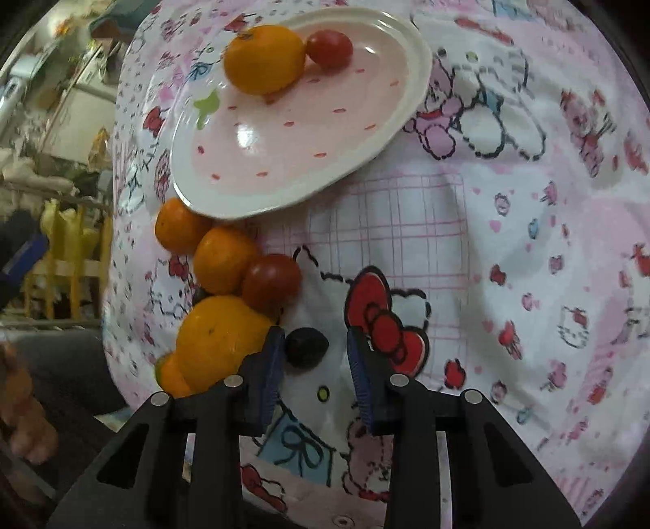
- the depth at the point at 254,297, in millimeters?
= 126
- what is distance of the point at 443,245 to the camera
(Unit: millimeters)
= 98
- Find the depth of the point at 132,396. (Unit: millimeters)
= 205
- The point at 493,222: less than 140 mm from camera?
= Yes
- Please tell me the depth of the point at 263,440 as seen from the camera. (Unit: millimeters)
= 127
